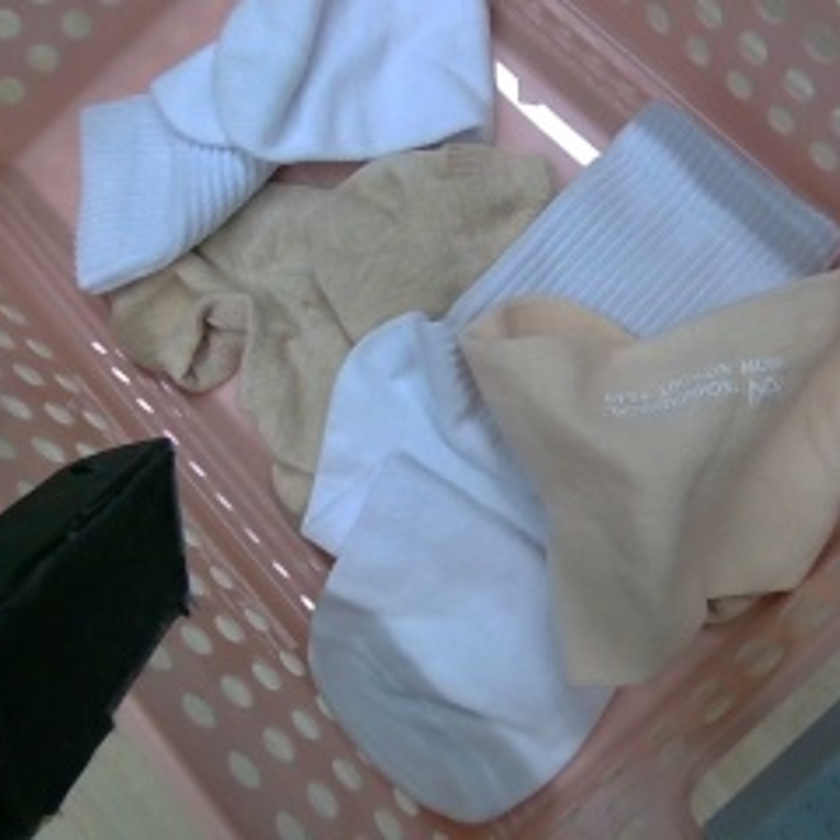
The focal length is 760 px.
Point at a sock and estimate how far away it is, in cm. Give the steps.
Position in the image: (351, 78)
Edge pixels: (215, 80), (491, 80)
Apparent size = 491 - 215 = 276 px
True size ~ 8.1 cm
Distance from the camera = focal length * true size / apparent size = 760 * 8.1 / 276 = 22.3 cm
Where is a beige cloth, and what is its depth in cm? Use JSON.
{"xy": [694, 435], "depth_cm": 16.4}
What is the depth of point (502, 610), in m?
0.201
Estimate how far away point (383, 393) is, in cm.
20.2
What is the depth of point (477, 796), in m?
0.197
